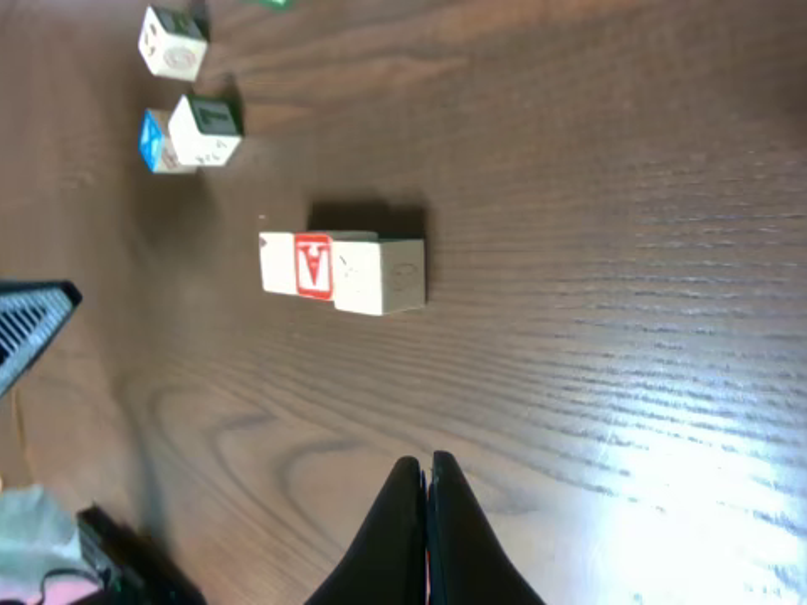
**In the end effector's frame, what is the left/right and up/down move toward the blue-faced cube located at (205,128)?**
left by 125 millimeters, then up by 31 millimeters

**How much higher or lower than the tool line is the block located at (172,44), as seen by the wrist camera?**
up by 76 millimeters

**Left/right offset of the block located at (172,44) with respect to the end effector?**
left by 152 millimeters

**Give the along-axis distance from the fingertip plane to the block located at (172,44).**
298 millimeters

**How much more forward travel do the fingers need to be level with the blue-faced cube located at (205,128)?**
259 millimeters

